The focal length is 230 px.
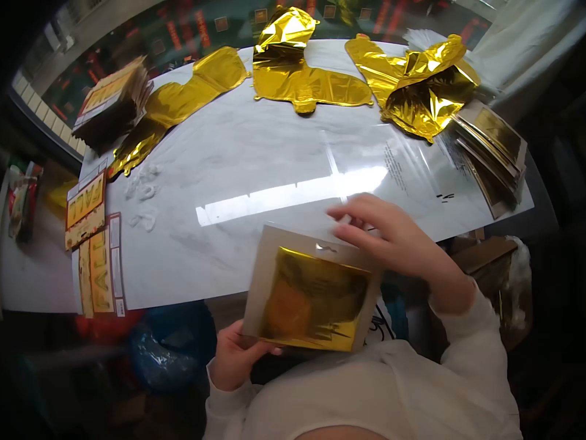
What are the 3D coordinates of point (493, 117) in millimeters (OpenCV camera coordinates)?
(498, -281, 361)

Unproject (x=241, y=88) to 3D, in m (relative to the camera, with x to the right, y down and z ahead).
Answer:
(-0.123, -0.291, 0.432)

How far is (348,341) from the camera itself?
29.7 centimetres

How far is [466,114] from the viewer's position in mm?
385

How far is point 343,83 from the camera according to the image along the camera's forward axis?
17.01 inches

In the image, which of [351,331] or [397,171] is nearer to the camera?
[351,331]

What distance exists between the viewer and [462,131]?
14.68 inches

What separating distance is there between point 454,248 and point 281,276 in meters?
0.99

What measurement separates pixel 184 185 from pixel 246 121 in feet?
0.54

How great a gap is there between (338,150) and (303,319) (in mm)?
282

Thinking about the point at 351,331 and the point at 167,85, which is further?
the point at 167,85

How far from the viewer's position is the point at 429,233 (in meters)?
0.34

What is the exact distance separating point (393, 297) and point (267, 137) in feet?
1.84

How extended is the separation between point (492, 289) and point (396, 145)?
31.05 inches

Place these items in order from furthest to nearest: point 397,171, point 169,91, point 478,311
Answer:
1. point 169,91
2. point 397,171
3. point 478,311

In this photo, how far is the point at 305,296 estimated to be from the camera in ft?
0.98

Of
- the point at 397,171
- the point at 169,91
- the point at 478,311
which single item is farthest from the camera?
the point at 169,91

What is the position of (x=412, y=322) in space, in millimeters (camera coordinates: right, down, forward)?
(360, 314, 568)

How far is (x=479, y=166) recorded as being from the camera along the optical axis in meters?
0.37

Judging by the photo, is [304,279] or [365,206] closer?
[365,206]

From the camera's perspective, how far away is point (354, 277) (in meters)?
0.31

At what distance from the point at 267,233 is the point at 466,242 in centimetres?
104.5

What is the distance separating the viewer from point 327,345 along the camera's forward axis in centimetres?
29.4
